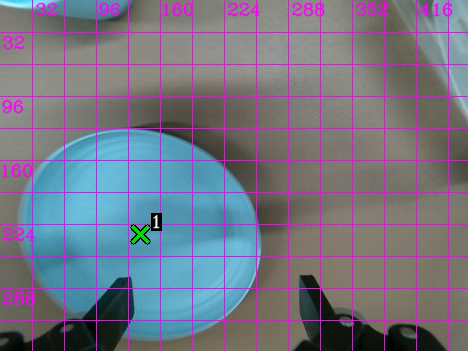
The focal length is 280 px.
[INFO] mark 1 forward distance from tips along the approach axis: 10cm.
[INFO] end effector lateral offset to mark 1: Left: 8cm.
